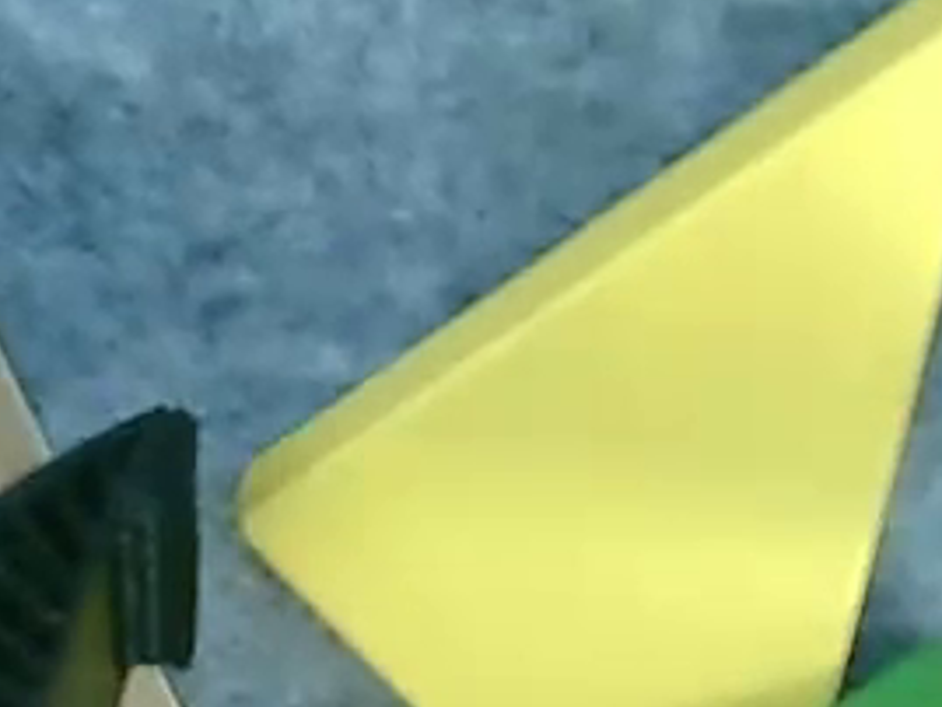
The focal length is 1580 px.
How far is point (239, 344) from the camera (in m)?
0.125
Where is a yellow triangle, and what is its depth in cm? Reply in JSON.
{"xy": [590, 519], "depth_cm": 11.8}
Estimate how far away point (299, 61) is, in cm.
11.7
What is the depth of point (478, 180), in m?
0.119
